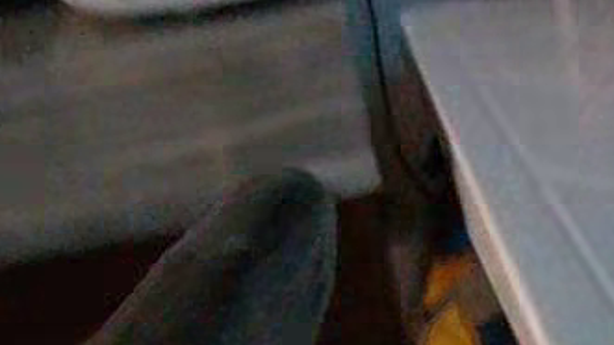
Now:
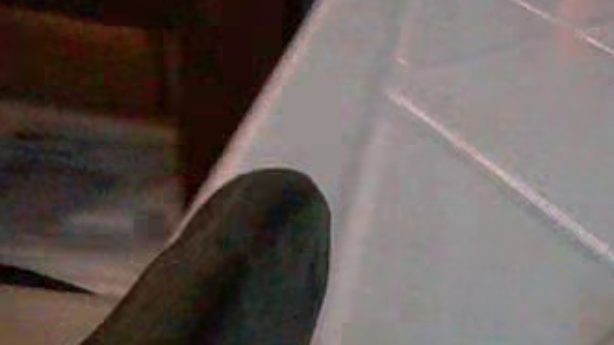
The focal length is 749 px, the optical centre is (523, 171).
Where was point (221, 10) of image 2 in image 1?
[332, 273]
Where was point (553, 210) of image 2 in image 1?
out of view
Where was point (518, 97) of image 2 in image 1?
out of view
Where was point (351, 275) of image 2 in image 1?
out of view
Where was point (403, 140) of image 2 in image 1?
out of view
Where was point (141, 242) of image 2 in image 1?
out of view
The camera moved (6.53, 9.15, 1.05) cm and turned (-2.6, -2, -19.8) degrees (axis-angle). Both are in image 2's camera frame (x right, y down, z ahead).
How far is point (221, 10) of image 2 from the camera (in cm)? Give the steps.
Same point in image 1: (332, 273)
Lens distortion: small
Without the rotation = (332, 273) rotated by (2.6, 2, 19.8) degrees = (343, 173)
Disparity in y = 173 - 10 = 163 px
Pixels from centre = 173 - 171 = 2 px
Depth = (focal length * move down - pixels from centre * move ahead) / disparity = (749 * 9.15 - 2 * 1.05) / 163 = (6853.35 - 2.1) / 163 = 6851.25 / 163 = 42.0 cm
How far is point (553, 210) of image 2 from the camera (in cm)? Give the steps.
Same point in image 1: out of view, so can't triangulate
Estimated depth ≈ 18.0 cm
